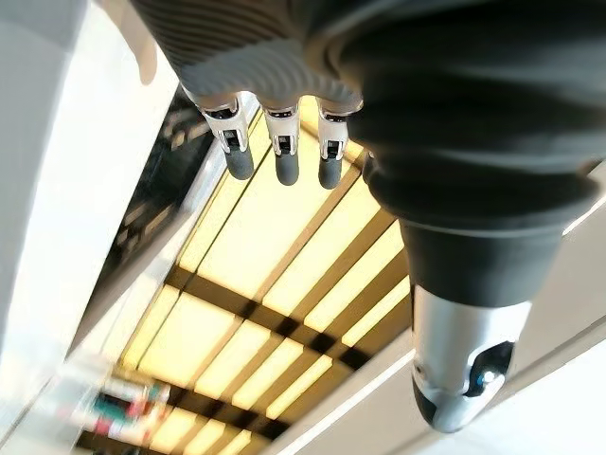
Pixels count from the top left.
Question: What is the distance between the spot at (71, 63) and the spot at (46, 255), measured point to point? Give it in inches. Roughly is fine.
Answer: 4 inches

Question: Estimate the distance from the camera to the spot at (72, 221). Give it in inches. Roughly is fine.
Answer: 5 inches

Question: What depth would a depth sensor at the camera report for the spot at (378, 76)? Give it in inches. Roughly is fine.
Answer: 2 inches

